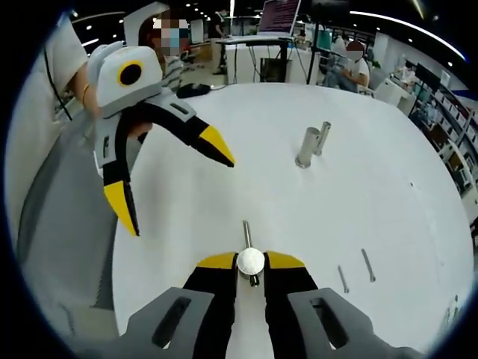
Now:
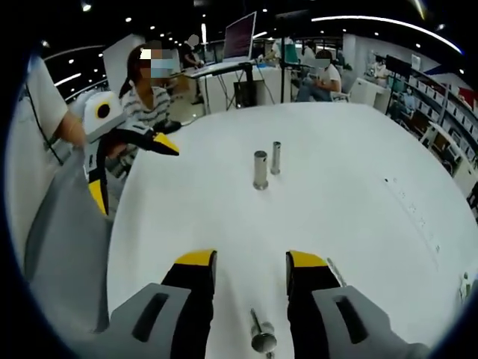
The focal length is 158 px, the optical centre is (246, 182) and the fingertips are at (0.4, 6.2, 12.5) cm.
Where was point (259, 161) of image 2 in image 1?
[311, 138]
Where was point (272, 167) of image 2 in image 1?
[315, 146]
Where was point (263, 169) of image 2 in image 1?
[311, 147]
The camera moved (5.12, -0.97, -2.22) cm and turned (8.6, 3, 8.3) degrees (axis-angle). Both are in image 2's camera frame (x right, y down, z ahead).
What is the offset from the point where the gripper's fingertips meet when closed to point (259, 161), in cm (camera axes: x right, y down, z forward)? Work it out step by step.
In image 1: (311, 138)
Lens distortion: too large to triangulate
Estimated depth: about 22.9 cm
Right of the camera = (x - centre x) * depth / focal length = (259 - 246) * 22.9 / 158 = 1.9 cm
Down from the camera = (y - centre y) * depth / focal length = (161 - 182) * 22.9 / 158 = -3.0 cm
Offset = (right, down, depth) - fingertips = (1.9, -3.0, 22.9) - (0.4, 6.2, 12.5) = (1.5, -9.2, 10.4) cm
Between the fingers? no
